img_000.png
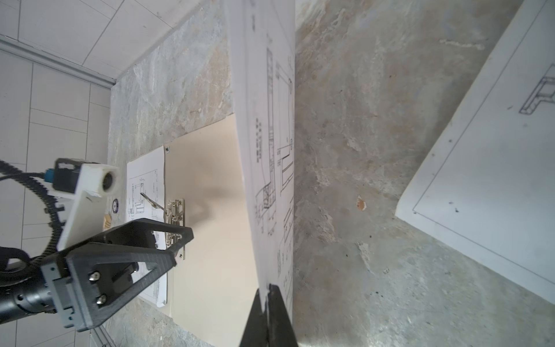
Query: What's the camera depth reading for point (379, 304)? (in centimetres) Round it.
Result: 17
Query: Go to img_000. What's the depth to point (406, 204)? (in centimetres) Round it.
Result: 16
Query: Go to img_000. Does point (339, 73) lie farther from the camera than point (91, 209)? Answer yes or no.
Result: no
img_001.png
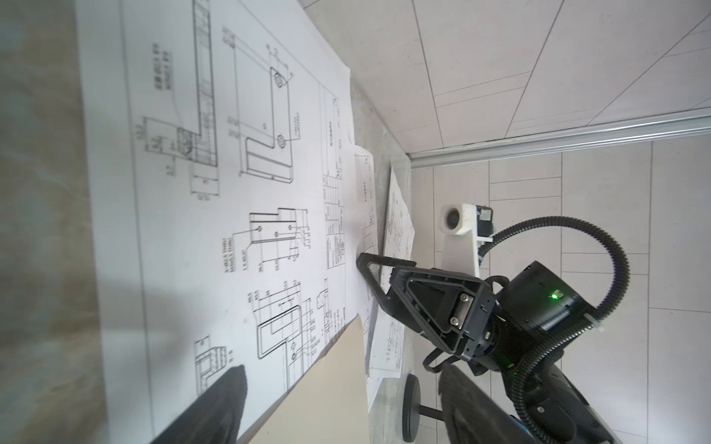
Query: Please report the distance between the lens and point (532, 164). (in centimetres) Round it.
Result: 55
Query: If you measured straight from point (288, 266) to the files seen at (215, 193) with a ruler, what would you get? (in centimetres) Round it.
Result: 6
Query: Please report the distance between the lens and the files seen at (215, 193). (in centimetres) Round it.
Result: 12
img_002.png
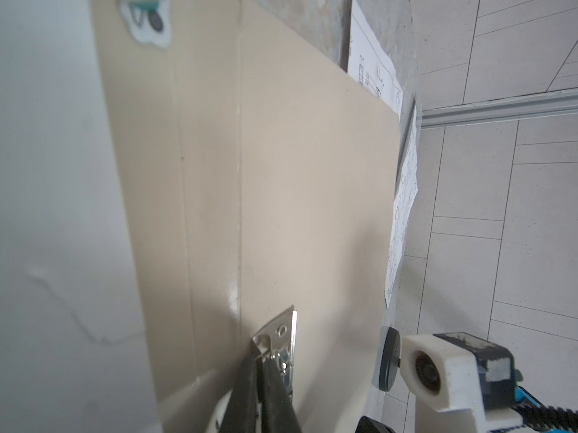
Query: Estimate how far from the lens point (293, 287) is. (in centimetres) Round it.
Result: 12
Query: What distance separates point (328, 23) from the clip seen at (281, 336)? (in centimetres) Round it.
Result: 15
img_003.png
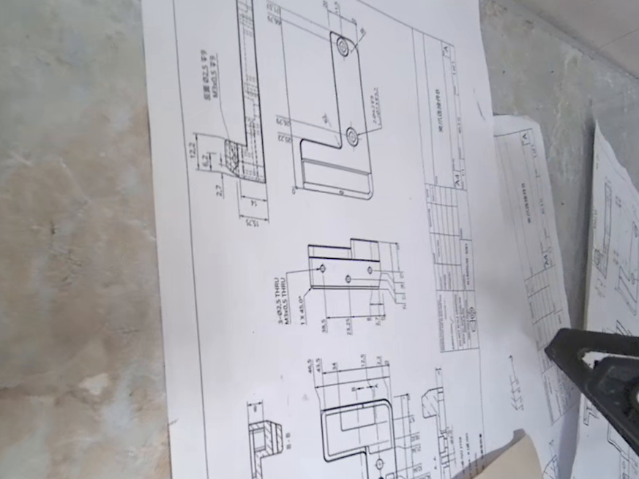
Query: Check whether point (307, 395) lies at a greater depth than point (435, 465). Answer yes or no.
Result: no
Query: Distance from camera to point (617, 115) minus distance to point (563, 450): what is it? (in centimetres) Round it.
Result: 17
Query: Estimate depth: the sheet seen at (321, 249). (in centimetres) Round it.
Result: 20
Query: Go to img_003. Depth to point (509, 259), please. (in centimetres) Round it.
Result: 32
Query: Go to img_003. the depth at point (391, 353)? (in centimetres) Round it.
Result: 22
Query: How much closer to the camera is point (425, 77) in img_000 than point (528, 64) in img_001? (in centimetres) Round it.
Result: 14
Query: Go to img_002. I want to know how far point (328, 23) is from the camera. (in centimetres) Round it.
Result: 14
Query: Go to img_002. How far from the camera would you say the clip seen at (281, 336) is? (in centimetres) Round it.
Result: 11
